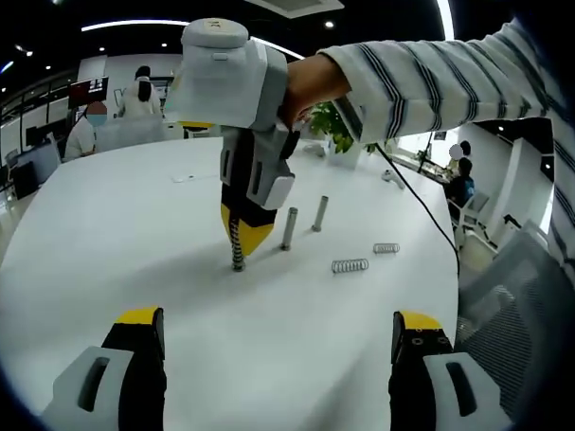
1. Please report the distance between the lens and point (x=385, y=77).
11.3 centimeters.
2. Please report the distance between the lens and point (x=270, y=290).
20.1 centimeters.
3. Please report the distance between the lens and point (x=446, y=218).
57.3 centimeters.
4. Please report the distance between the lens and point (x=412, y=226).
42.7 centimeters.
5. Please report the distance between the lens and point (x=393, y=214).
47.3 centimeters.
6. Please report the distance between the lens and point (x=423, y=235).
40.0 centimeters.
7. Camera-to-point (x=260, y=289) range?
19.9 centimeters.
